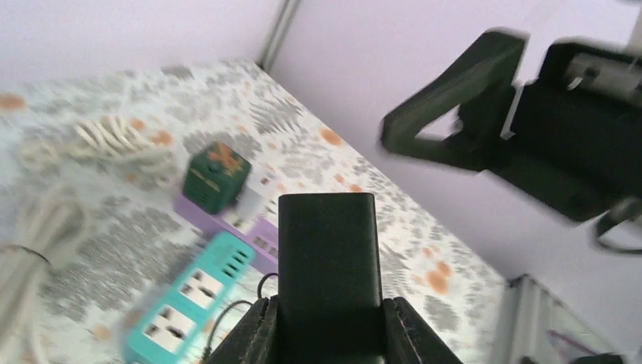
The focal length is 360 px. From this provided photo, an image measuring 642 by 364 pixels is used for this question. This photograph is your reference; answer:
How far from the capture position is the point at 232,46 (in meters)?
0.741

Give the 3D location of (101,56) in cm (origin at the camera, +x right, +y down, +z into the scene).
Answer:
(-32.2, -18.4, 53.2)

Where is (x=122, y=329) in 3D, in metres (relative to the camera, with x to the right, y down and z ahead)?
(-0.185, 0.137, 0.334)

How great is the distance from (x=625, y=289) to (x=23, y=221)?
894mm

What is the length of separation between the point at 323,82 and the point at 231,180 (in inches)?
18.25

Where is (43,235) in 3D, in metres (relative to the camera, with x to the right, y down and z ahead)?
(-0.249, 0.048, 0.322)

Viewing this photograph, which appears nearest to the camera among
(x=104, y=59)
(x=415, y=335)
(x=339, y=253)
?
(x=415, y=335)

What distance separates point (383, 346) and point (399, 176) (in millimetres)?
716

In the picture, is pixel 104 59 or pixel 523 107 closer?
pixel 523 107

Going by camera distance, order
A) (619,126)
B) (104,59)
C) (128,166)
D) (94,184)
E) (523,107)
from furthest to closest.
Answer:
(104,59) > (128,166) > (94,184) > (523,107) > (619,126)

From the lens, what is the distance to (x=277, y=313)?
8.8 centimetres

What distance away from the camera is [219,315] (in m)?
0.384

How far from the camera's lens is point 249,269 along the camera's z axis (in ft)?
1.442

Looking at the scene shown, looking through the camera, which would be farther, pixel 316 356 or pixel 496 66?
pixel 496 66

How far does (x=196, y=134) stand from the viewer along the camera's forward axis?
562mm

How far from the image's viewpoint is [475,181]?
2.305 ft

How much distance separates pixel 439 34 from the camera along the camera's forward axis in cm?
64.6

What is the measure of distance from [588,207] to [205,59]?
0.699m

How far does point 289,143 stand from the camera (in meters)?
0.659

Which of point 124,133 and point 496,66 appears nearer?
point 496,66

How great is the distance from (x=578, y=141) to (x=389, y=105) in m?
0.603

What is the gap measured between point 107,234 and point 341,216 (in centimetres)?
38.1

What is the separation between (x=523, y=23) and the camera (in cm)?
57.6
